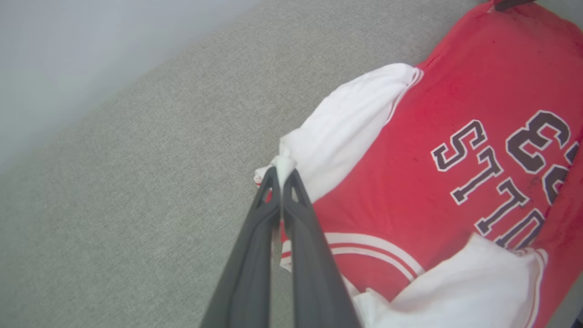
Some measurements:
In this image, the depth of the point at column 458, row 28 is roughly 10.5 in.
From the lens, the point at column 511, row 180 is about 7.9 in away.
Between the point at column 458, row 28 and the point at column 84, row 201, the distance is 18.4 in.
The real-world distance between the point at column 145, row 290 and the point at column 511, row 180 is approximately 13.5 in.
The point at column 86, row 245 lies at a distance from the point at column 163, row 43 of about 15.3 in.
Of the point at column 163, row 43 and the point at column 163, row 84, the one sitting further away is the point at column 163, row 43.
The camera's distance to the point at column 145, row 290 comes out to 7.2 in.
